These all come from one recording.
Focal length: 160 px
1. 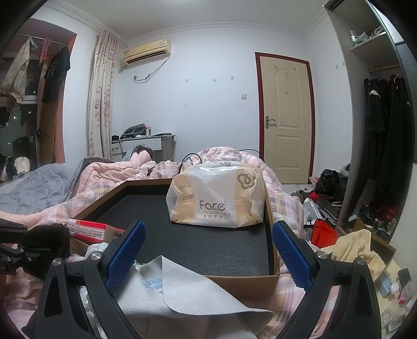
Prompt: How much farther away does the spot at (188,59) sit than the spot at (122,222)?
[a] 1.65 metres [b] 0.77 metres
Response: a

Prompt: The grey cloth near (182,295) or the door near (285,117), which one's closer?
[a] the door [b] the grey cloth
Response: b

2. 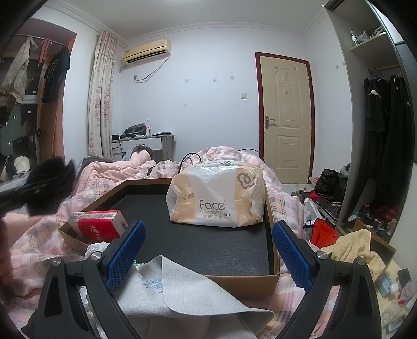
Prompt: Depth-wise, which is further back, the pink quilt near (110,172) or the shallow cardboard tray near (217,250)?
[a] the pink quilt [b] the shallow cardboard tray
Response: a

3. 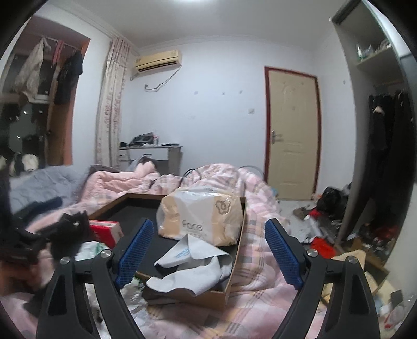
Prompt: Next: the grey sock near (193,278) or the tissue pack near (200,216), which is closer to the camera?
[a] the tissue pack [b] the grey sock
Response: b

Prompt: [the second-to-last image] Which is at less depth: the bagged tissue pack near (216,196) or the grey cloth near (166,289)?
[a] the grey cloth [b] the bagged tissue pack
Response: a

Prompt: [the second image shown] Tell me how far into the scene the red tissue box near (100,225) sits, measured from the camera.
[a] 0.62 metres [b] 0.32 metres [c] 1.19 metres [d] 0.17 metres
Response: d

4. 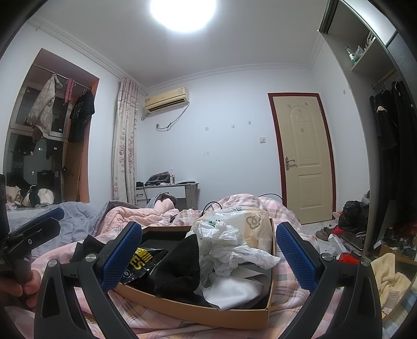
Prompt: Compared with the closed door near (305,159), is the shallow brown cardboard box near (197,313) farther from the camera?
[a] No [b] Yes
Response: a

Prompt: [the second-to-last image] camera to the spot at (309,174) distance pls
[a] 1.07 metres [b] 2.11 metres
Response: b

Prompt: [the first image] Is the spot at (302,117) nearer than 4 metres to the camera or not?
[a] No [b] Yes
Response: b

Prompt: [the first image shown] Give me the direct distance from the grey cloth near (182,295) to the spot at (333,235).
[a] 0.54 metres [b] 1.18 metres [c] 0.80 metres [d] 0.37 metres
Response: b

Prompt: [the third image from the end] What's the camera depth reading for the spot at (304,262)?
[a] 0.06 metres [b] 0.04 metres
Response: a

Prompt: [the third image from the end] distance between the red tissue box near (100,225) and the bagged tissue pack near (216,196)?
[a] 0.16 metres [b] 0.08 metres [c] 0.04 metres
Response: a

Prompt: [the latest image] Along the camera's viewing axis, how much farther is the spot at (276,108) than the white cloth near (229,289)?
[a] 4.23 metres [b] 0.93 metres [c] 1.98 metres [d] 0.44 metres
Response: c

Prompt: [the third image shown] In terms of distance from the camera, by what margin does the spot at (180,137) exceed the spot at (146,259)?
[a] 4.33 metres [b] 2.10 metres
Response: b

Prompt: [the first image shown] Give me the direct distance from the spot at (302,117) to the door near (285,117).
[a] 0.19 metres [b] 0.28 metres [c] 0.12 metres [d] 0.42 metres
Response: b

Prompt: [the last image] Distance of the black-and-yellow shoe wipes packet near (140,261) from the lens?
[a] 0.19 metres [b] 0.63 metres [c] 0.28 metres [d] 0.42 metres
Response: a

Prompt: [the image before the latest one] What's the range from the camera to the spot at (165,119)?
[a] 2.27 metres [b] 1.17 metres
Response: a

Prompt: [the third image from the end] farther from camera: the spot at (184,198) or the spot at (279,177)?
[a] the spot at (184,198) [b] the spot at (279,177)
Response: b

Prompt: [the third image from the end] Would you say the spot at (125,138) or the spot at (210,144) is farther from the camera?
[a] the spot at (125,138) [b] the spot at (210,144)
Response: b

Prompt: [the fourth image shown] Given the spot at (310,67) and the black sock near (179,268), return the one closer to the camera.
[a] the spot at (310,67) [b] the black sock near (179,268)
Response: b

